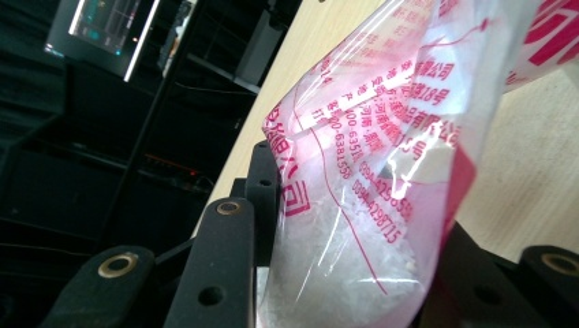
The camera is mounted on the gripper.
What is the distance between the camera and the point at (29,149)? Roughly 1.24 m.
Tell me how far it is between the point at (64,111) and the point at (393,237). Roughly 1.71 m.
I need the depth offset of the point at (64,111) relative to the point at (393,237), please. Roughly 1.31 m.
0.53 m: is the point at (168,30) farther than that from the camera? Yes.
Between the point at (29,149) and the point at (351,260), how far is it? Roughly 1.61 m.
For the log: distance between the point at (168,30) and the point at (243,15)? Roughly 0.42 m.
